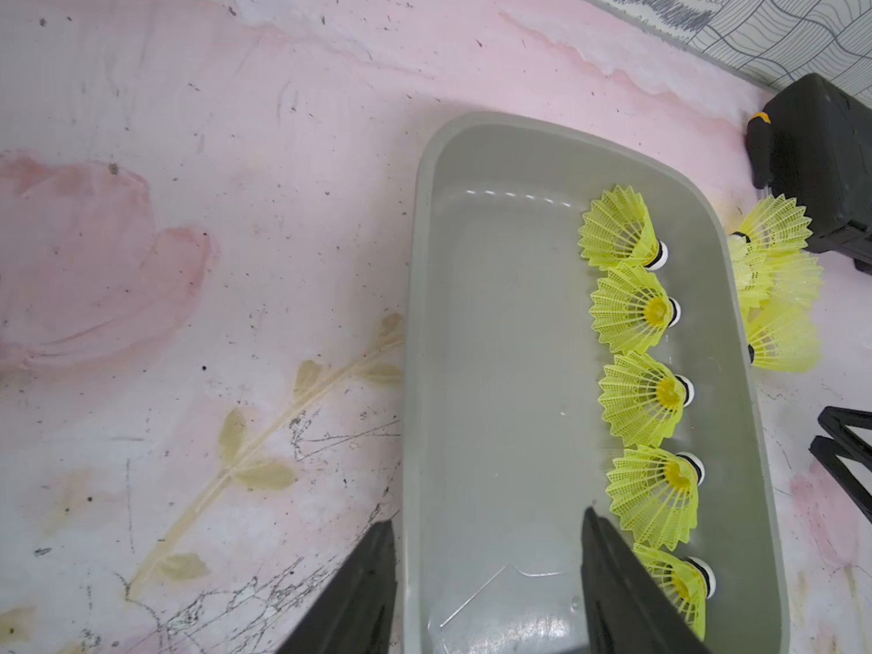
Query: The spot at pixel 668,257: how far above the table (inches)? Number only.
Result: 0.7
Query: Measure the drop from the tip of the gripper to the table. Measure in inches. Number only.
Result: 6.0
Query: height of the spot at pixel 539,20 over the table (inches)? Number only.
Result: 0.0
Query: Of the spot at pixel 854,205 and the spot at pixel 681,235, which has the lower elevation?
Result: spot at pixel 681,235
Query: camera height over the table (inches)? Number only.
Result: 9.8
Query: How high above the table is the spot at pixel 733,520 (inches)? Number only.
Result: 1.4
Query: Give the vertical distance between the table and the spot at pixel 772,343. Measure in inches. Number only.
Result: 1.3
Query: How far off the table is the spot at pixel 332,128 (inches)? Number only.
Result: 0.0
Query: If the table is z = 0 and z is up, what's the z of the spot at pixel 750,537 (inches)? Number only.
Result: 1.8
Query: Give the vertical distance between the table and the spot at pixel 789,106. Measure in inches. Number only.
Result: 1.4
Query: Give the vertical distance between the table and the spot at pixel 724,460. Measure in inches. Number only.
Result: 1.4
